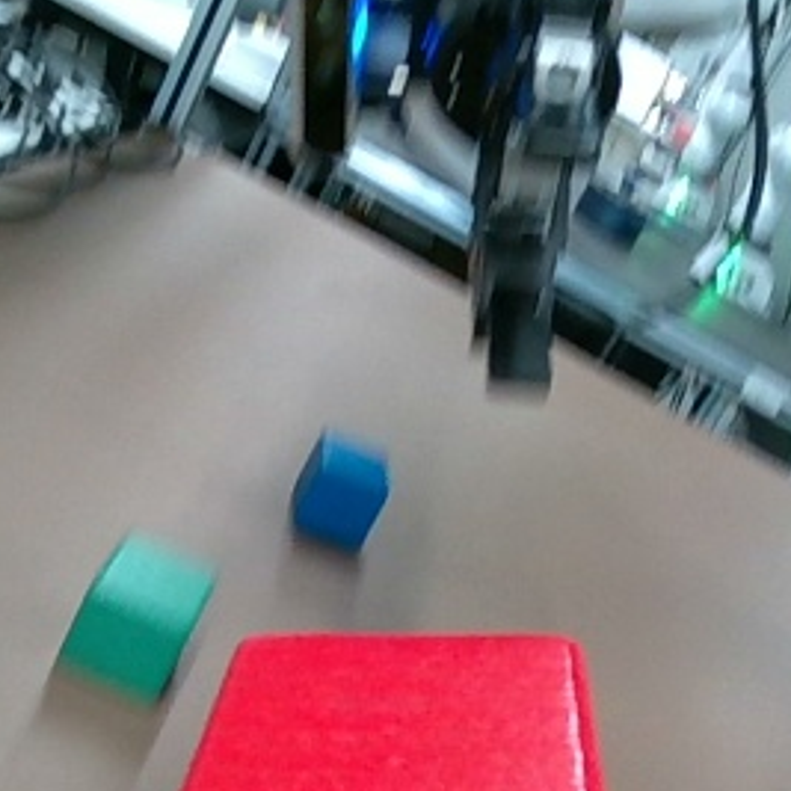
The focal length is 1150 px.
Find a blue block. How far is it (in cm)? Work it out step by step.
Location: (339, 496)
Opposite edges: (318, 538), (364, 445)
Size in the image = sqrt((364 - 318)**2 + (538 - 445)**2) = 104 px
Actual size ~ 6.8 cm
Depth = focal length * actual size / size in the image = 1150 * 6.8 / 104 = 75.2 cm
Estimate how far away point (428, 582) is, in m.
0.782
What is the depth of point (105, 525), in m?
0.649
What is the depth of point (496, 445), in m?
1.072
